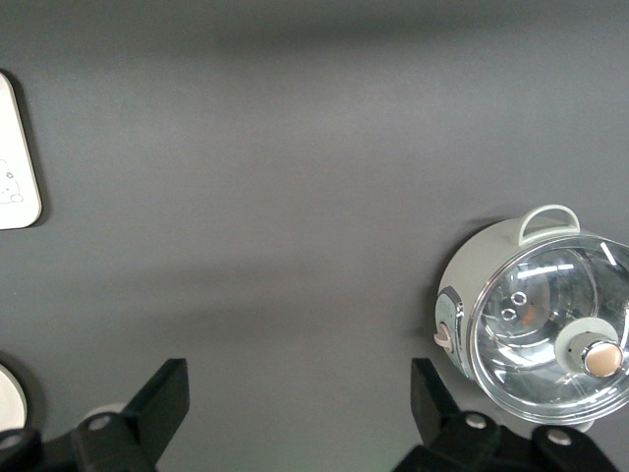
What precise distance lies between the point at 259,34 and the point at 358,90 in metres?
0.150

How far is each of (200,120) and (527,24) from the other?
45.9cm

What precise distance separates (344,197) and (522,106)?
27.5 cm

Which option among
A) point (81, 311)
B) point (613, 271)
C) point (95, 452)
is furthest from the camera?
point (81, 311)

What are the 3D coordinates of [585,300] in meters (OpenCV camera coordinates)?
(0.347, 0.081, 0.487)

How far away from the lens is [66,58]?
0.510m

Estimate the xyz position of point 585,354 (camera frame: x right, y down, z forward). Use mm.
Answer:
(287, 125, 403)

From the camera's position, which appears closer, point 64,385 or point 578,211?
point 578,211

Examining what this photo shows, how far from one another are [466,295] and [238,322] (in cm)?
33.5

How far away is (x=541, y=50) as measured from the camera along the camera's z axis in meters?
0.507

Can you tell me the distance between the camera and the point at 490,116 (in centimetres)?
52.5

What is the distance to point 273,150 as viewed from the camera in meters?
0.534

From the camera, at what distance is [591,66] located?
511mm

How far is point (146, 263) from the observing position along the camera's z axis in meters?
0.569

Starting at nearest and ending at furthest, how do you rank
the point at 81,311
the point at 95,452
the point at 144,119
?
the point at 95,452 < the point at 144,119 < the point at 81,311

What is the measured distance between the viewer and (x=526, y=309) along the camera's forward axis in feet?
1.663

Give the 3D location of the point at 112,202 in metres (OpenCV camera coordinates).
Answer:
(-0.297, -0.052, 0.550)

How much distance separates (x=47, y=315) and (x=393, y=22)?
0.667 meters

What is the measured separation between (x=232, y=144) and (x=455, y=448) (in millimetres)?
500

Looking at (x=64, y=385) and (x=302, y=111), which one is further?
(x=64, y=385)

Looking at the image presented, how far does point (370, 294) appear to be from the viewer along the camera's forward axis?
57.9cm

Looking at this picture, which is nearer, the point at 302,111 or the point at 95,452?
the point at 95,452

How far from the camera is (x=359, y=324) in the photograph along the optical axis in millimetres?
590
